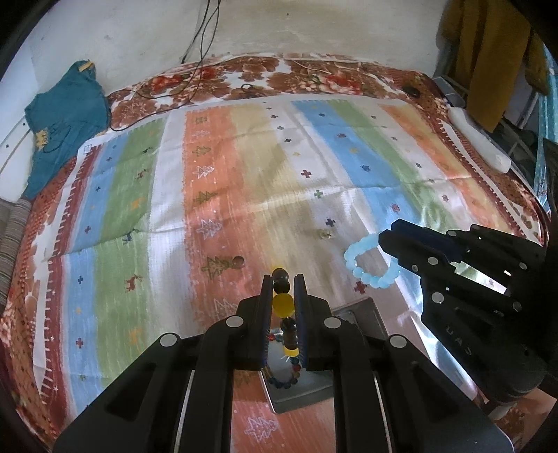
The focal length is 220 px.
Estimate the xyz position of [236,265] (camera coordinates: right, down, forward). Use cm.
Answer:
(-6.7, 5.1, 29.9)

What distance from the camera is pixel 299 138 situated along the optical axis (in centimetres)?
46.2

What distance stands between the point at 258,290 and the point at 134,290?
191 millimetres

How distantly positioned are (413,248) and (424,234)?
0.019 metres

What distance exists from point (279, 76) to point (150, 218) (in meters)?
0.672

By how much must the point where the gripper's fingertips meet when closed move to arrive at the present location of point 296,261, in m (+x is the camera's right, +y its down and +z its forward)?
(0.021, 0.011, 0.178)

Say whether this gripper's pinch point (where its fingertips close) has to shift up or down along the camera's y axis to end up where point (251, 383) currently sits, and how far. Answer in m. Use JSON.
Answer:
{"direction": "down", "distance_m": 0.152}

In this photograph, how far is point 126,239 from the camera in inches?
11.56

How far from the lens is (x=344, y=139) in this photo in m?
0.478

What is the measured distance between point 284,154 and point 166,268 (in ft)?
1.019

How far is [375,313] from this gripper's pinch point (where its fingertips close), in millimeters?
145

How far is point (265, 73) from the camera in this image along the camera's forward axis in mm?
645

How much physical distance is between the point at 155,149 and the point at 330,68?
74.4 centimetres

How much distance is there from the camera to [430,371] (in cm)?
4.3

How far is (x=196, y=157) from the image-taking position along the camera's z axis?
40.8 cm

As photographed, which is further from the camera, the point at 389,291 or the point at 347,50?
the point at 347,50

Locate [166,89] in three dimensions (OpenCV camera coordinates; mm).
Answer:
(-428, -518, 579)

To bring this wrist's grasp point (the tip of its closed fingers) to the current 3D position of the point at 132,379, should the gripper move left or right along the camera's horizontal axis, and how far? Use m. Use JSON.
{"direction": "left", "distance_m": 0.045}

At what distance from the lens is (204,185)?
14.66 inches

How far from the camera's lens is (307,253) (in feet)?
1.035

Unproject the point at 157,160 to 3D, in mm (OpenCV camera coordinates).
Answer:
(-277, -155, 399)

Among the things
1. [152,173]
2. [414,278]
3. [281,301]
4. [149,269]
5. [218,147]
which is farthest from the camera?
[218,147]

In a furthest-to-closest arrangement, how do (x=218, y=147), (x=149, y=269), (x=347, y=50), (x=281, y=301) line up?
(x=347, y=50) → (x=218, y=147) → (x=149, y=269) → (x=281, y=301)

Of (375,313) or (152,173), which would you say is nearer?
(375,313)

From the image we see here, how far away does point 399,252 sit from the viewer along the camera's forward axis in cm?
12.7

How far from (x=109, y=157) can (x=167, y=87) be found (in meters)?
0.383

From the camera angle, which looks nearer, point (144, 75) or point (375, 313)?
point (375, 313)
